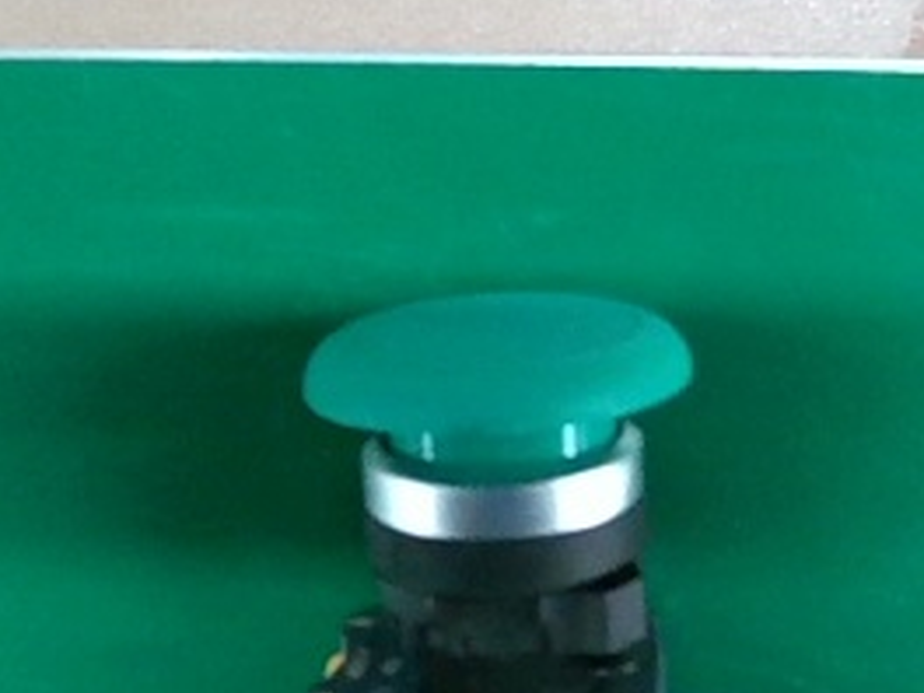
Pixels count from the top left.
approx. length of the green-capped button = 39 millimetres
